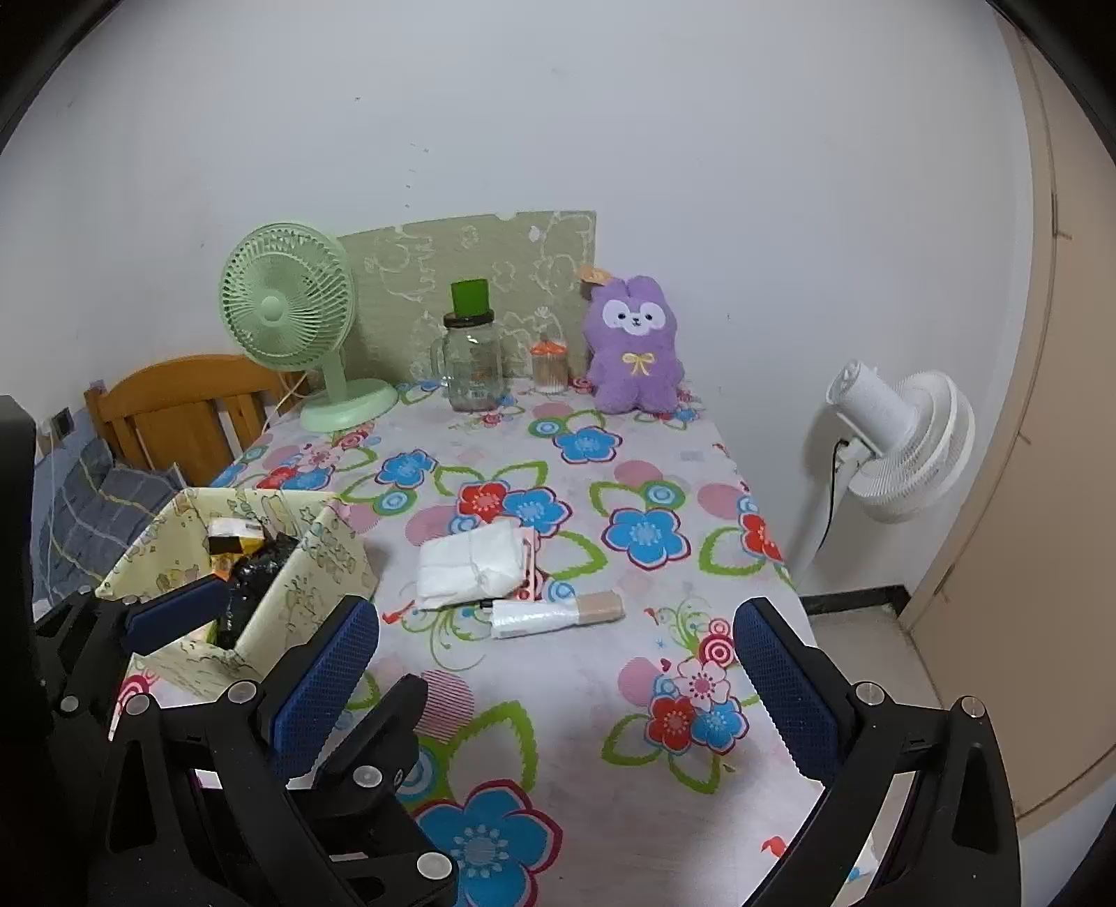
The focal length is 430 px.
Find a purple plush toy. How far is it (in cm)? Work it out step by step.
Location: (629, 326)
Edges: (592, 349), (674, 342)
Size in the image = sqrt((674 - 592)^2 + (349 - 342)^2) = 82 px
Physical size: about 11.8 cm
Distance from the camera = focal length * physical size / size in the image = 430 * 11.8 / 82 = 61.9 cm
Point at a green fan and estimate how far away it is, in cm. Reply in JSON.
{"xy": [288, 291], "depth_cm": 42.7}
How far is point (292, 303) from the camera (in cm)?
43.7
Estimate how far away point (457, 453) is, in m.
0.512
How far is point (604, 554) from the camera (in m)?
0.363
